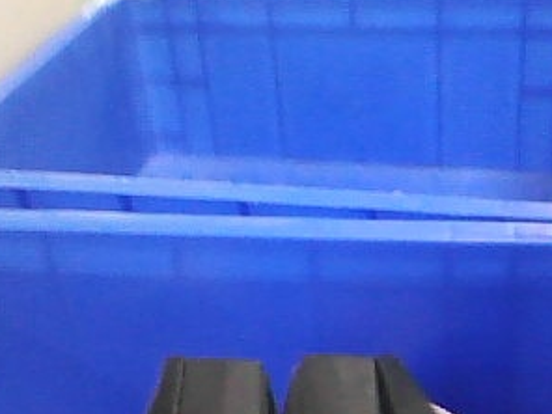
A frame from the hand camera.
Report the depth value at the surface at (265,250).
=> 43.2 centimetres
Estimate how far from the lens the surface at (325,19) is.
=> 71.2 centimetres
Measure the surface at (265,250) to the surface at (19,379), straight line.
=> 17.4 centimetres
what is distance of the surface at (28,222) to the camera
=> 45.3 centimetres
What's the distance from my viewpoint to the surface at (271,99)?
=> 76.3 centimetres
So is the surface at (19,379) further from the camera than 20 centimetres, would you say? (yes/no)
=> yes
